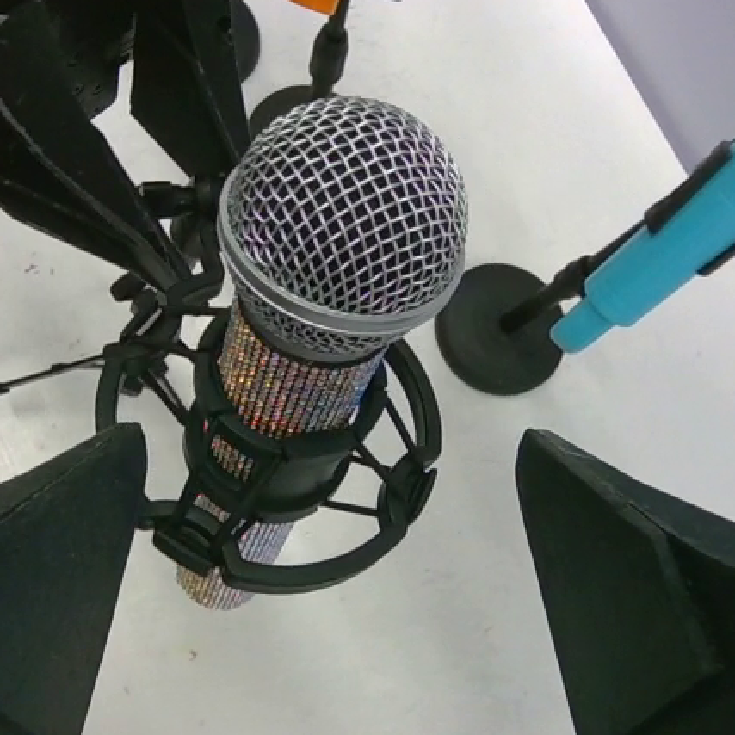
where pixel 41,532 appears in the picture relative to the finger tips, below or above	below
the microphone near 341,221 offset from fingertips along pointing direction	0.8 inches
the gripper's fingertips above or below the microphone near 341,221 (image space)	below
